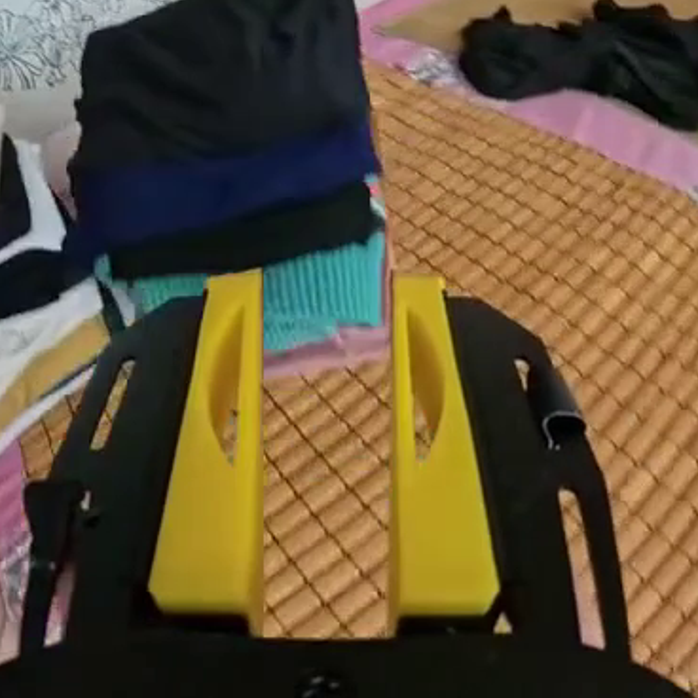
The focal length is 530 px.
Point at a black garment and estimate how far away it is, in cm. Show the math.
Pixel: (346, 217)
Endpoints: (118, 279), (372, 208)
Size in pixels = √((372 - 118)² + (279 - 208)²) = 264 px
Real size ≈ 23.1 cm
Distance = focal length · real size / size in pixels = 530 · 23.1 / 264 = 46.4 cm
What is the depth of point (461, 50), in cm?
84.0
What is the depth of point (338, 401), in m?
0.485
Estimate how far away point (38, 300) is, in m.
0.467
